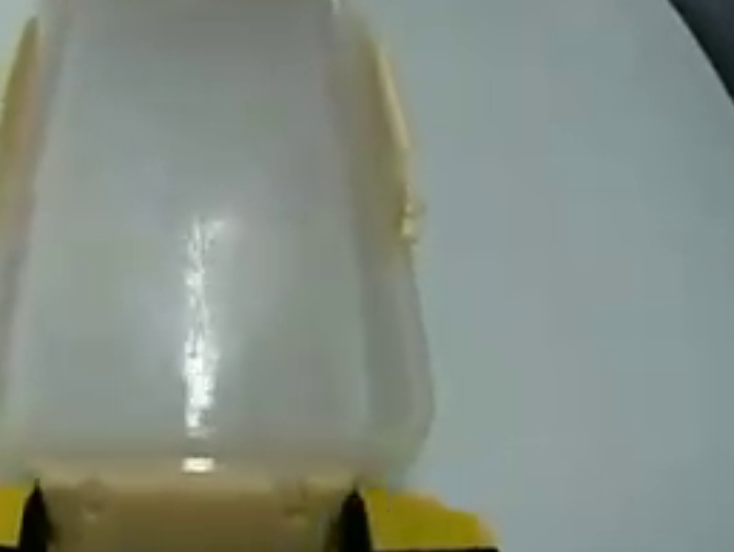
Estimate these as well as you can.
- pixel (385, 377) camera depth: 14 centimetres
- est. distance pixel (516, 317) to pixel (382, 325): 4 centimetres
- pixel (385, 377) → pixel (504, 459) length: 4 centimetres
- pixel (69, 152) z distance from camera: 14 centimetres
